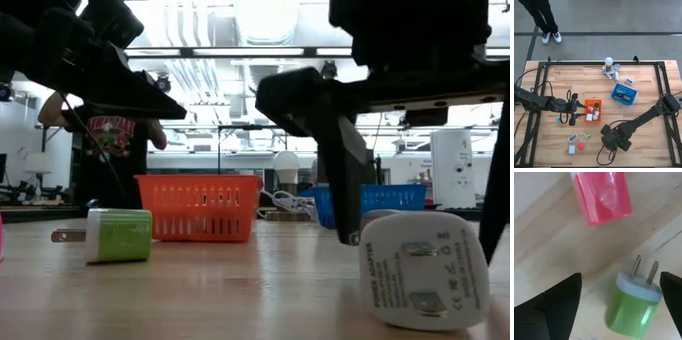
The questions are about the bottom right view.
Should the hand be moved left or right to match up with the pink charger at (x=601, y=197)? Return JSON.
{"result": "left"}
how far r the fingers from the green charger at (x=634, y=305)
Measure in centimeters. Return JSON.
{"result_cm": 1.9}
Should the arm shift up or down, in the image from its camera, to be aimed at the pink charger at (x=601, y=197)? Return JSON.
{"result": "up"}
